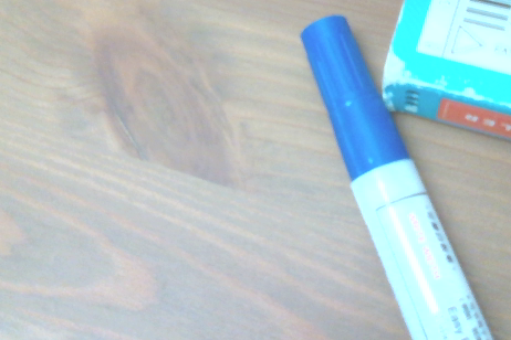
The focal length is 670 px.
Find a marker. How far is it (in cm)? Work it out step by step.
Location: (451, 336)
Edge pixels: (363, 214), (424, 187)
Size in the image = √((424 − 363)² + (214 − 187)²) = 67 px
True size ≈ 1.6 cm
Distance from the camera = focal length × true size / size in the image = 670 × 1.6 / 67 = 16.0 cm
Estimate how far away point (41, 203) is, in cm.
18.6
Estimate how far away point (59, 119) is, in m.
0.191
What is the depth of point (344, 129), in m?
0.169
